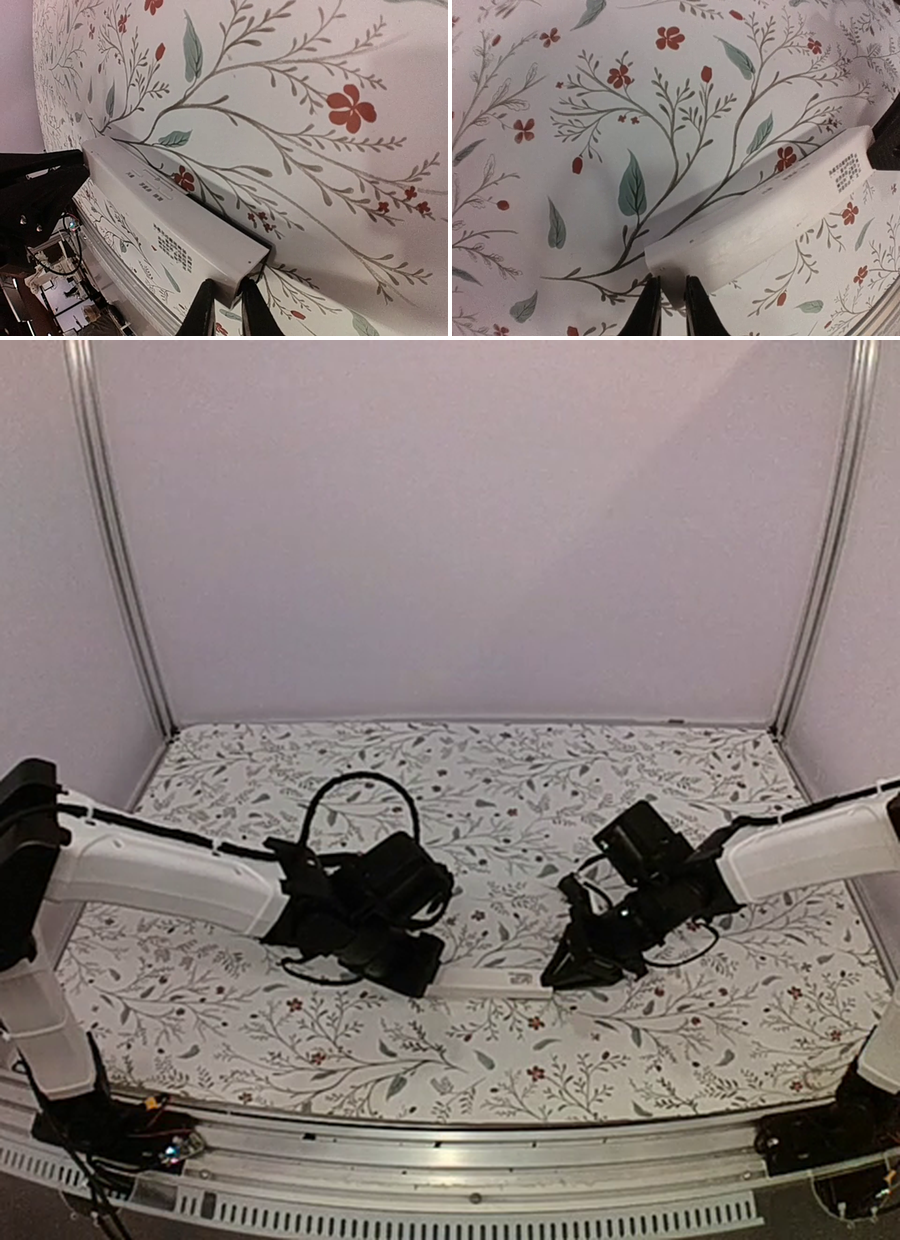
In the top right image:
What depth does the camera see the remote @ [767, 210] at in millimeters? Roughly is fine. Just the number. 100
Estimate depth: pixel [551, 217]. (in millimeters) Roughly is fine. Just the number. 110
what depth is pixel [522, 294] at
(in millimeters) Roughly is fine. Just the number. 105
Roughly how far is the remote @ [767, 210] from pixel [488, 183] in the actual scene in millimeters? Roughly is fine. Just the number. 144
